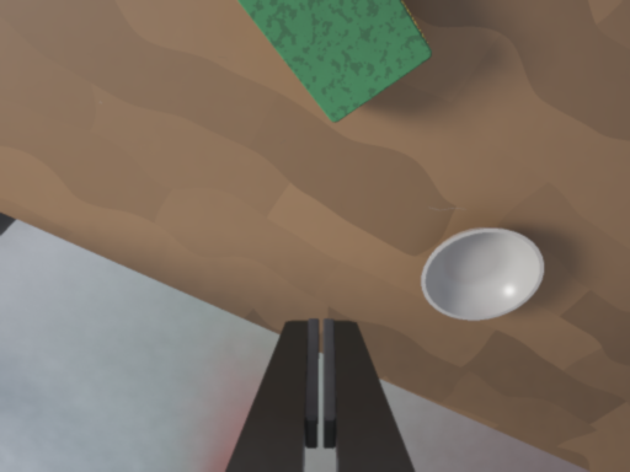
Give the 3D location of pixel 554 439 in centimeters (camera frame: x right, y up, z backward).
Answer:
(25.6, -21.8, -53.2)

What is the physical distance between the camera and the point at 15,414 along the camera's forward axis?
1603 mm

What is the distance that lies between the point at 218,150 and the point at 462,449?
155.5 cm

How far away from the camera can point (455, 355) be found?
46.3cm

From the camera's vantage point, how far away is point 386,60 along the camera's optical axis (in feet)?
0.901

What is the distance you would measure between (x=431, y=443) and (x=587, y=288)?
1342mm

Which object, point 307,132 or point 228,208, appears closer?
point 307,132

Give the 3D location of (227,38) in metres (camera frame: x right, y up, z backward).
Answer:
(-0.054, 0.122, -0.307)

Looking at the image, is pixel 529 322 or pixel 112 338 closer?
pixel 529 322

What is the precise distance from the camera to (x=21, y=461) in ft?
5.801

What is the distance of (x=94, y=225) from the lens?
395 mm

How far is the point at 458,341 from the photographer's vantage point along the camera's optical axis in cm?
45.2

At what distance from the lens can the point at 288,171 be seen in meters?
0.359

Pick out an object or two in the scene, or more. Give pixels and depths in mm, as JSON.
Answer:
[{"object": "sponge", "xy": [342, 46], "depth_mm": 271}, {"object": "bowl", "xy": [482, 273], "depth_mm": 400}]

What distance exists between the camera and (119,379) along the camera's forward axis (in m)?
1.473

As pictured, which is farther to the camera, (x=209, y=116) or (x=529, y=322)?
(x=529, y=322)

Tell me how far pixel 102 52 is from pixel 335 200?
0.184 meters

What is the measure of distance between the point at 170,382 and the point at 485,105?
4.500ft
